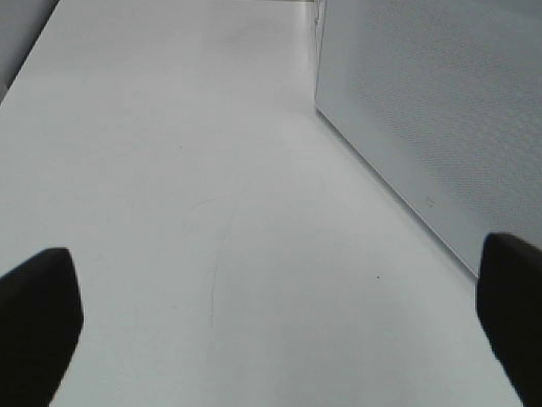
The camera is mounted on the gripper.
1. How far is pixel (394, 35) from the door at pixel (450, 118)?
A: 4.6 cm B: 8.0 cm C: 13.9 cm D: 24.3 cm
B
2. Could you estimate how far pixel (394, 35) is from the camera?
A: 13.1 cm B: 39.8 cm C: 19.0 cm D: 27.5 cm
B
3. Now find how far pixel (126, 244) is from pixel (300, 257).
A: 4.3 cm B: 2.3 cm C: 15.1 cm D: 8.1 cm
C
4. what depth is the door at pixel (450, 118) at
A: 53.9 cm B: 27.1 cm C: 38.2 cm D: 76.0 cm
C
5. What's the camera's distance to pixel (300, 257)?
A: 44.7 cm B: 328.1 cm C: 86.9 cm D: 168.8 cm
A
